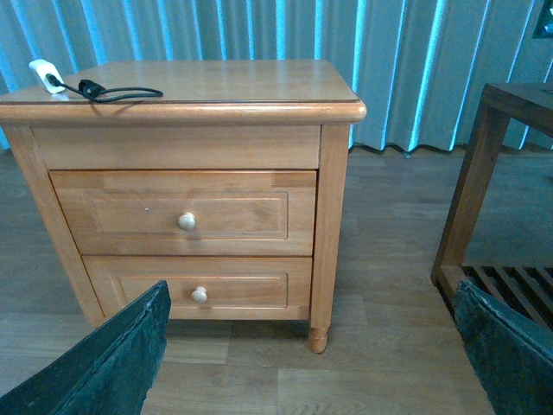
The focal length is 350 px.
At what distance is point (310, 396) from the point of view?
1.972 feet

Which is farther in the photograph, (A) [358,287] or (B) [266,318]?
(A) [358,287]

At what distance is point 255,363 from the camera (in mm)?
657

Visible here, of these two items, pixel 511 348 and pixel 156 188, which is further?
pixel 156 188

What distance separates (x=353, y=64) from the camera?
1313mm

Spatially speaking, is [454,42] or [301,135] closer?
[301,135]

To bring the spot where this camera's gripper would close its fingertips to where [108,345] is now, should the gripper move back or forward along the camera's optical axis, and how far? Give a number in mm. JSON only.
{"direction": "back", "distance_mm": 29}

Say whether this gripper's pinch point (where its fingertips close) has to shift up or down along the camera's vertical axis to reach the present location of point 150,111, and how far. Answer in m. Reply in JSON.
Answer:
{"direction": "up", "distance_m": 0.146}

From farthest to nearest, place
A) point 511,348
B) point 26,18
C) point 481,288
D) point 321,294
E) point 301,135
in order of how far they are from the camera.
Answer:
1. point 26,18
2. point 481,288
3. point 321,294
4. point 301,135
5. point 511,348

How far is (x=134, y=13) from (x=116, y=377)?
143.3 centimetres

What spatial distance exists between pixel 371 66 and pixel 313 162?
1.05m

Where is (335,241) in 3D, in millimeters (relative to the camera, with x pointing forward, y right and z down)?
(530, 90, 46)

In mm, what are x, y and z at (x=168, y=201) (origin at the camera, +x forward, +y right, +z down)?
(496, -156, -14)

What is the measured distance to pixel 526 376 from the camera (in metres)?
0.07

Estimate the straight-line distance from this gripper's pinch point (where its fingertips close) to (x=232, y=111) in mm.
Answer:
358

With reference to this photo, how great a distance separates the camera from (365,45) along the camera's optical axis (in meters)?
1.29

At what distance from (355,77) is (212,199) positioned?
1.07 metres

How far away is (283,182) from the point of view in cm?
48.1

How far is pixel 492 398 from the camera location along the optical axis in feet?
0.28

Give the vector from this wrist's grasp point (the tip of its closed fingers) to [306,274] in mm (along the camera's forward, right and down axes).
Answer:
(473, 40, 82)

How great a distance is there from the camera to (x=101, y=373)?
6.6cm

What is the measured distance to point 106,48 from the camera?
1278 mm

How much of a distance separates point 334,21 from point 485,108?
823 millimetres

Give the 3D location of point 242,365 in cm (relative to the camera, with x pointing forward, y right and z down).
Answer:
(65.4, -6.7, 29.4)

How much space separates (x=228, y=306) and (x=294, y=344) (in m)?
0.18

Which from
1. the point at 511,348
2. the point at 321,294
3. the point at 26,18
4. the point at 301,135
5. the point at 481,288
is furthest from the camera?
the point at 26,18

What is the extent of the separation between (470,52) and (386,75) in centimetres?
30.1
